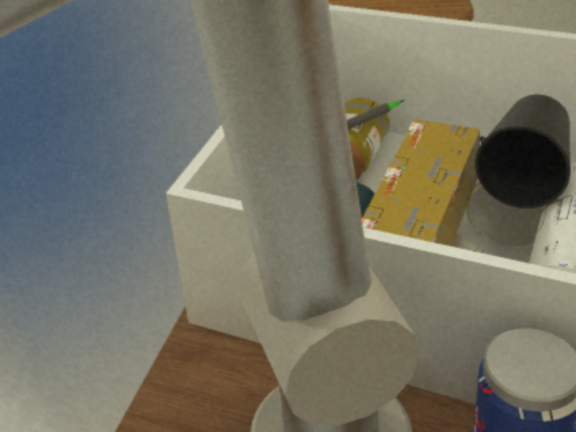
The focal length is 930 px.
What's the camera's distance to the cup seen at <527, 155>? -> 98.2 centimetres
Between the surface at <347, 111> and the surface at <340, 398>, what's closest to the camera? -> the surface at <340, 398>
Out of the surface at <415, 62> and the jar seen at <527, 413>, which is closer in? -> the jar seen at <527, 413>
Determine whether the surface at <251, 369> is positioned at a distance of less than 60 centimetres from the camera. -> no
